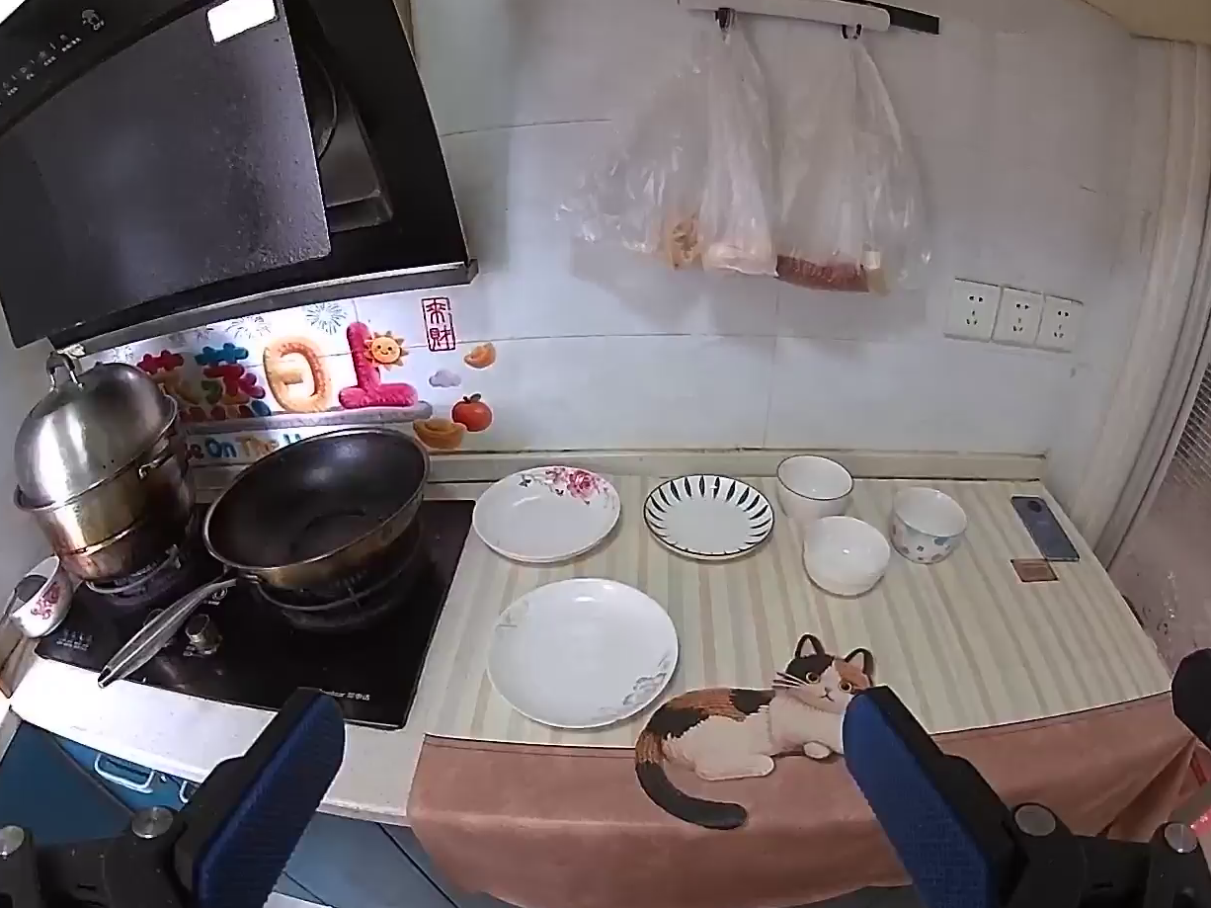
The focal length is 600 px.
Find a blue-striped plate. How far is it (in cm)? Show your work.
Pixel: (709, 516)
Edges: (644, 517), (773, 517)
Size in the image = 773 - 644 = 129 px
Physical size ≈ 18.0 cm
Distance = focal length * physical size / size in the image = 600 * 18.0 / 129 = 83.7 cm
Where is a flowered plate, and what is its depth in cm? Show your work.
Pixel: (545, 514)
Edges: (473, 528), (620, 503)
Size in the image = sqrt((620 - 473)^2 + (528 - 503)^2) = 149 px
Physical size ≈ 20.6 cm
Distance = focal length * physical size / size in the image = 600 * 20.6 / 149 = 83.0 cm
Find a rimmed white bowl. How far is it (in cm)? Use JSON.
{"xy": [815, 486], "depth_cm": 82.8}
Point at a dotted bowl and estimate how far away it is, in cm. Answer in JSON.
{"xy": [928, 524], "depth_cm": 73.5}
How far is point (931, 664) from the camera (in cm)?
59.1
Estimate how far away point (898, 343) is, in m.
0.74
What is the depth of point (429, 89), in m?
0.57
